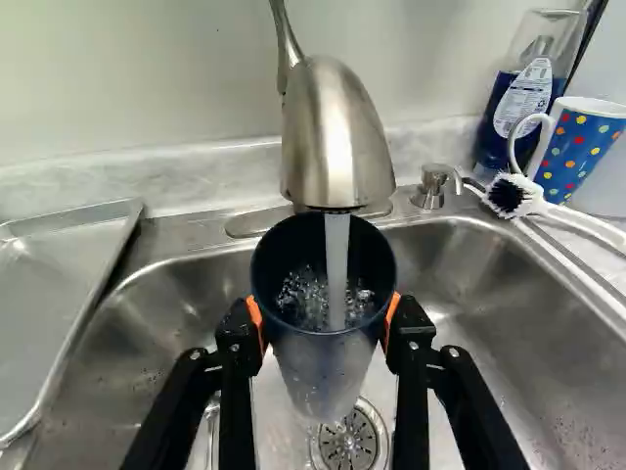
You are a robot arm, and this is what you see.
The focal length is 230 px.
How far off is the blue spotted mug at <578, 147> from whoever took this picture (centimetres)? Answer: Roughly 29.2 cm from the viewpoint.
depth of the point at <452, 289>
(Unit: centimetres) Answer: It's roughly 42.2 cm from the lens.
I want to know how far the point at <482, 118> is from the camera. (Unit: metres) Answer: Its depth is about 0.396 m.
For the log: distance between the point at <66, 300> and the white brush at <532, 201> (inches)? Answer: Around 23.5 in, point to point.
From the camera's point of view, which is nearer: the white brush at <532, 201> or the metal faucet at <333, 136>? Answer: The closer one is the metal faucet.
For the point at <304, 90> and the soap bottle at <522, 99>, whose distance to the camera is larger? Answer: The soap bottle at <522, 99>, by depth.
